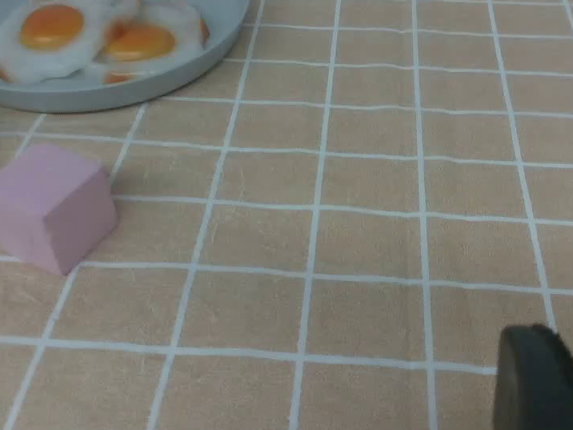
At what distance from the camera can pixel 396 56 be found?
420 millimetres

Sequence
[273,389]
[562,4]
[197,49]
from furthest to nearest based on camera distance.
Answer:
[562,4]
[197,49]
[273,389]

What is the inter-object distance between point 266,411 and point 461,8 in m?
0.310

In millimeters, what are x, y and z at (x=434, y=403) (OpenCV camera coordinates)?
(53, 67, 258)

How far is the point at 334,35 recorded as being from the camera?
0.437 m

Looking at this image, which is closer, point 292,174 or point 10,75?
point 292,174

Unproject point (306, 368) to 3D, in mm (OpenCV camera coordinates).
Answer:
(8, 57, 270)

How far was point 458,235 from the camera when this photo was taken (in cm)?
31.7

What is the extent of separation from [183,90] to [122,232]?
10.9 centimetres

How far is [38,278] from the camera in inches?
11.91

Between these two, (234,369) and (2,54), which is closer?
(234,369)

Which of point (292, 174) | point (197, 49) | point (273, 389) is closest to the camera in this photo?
point (273, 389)

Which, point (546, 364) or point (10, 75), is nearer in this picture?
point (546, 364)

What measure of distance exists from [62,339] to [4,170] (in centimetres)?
7.2

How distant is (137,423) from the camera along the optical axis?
25.5 cm

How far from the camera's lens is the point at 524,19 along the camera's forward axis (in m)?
0.450

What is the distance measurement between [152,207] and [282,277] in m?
0.072

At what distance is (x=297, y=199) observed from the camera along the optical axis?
0.335 meters

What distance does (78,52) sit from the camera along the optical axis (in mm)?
403

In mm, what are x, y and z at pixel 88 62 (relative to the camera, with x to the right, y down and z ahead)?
(-108, -84, 403)

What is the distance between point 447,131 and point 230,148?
0.111m

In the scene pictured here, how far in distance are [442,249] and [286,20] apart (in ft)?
0.674

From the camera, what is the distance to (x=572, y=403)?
0.084 meters
